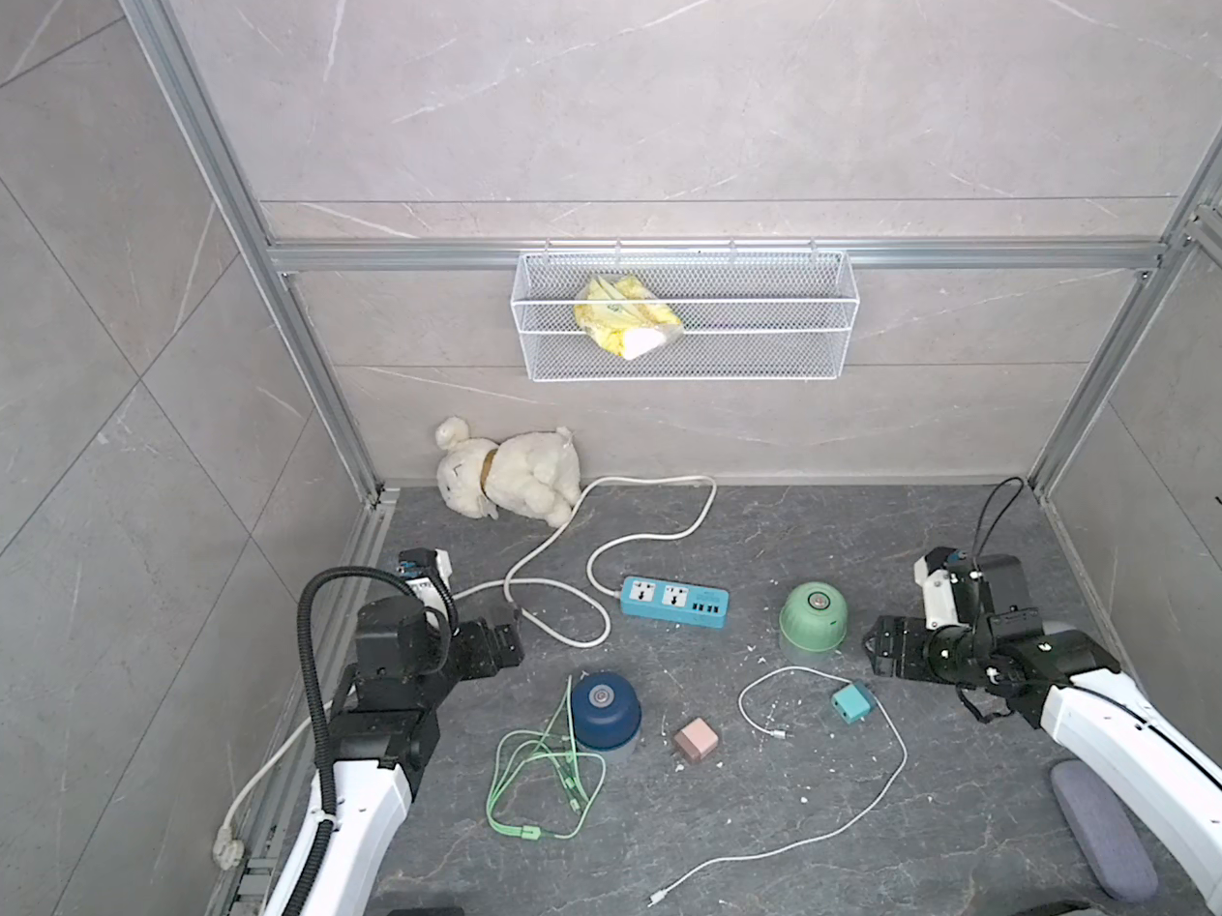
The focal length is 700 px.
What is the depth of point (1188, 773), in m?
0.484
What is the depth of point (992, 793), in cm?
88.7
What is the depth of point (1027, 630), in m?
0.643
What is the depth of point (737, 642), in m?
1.032
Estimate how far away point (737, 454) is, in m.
1.214
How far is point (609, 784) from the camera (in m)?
0.893
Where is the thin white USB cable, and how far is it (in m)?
(890, 722), 0.945 m
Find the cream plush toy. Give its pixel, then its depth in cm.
(543, 467), 111.2 cm
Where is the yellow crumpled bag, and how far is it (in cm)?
(624, 314), 86.5 cm
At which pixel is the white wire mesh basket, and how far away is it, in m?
(784, 307), 0.929 m
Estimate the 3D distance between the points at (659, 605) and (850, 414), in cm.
45.4
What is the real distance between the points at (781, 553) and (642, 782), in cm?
43.3
